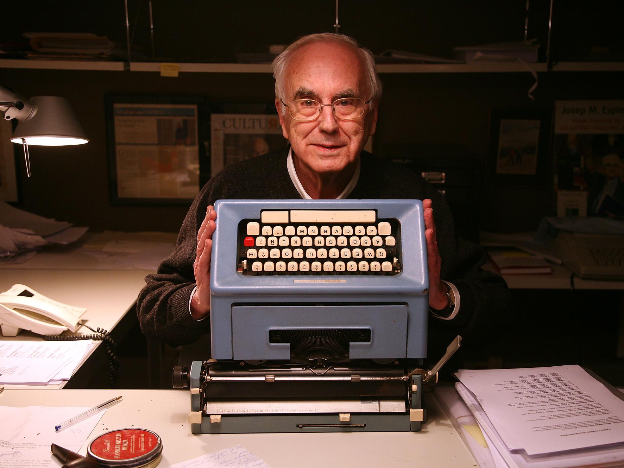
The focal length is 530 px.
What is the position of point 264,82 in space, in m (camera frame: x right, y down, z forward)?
(-0.21, -0.68, 2.38)

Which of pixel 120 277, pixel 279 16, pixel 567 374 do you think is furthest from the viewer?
pixel 279 16

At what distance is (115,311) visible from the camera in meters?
1.56

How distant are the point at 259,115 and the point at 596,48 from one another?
1.38 metres

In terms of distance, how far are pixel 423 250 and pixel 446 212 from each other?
1.78 feet

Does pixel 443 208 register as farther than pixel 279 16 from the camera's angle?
No

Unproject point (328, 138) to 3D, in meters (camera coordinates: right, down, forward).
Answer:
(0.04, -0.24, 1.31)

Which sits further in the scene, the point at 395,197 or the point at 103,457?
the point at 395,197

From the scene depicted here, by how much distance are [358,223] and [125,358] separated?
170 cm

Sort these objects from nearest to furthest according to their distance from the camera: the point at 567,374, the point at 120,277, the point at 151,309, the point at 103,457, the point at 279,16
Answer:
the point at 103,457, the point at 567,374, the point at 151,309, the point at 120,277, the point at 279,16

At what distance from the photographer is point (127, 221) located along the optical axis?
2.53 m

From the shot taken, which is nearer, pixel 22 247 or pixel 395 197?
pixel 395 197

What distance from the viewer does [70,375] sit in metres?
1.16

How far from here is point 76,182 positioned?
2.49m

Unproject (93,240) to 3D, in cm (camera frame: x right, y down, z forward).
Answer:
(-95, 3, 235)

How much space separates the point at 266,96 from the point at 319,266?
159cm

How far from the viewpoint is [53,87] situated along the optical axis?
95.3 inches

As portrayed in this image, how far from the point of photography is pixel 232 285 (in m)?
0.91

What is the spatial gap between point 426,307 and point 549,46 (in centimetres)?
161

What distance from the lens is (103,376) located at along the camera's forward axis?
2162mm

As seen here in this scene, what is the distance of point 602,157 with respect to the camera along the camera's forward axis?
7.68 ft

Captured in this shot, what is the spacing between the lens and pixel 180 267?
1343mm

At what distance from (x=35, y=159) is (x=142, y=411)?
6.13 ft
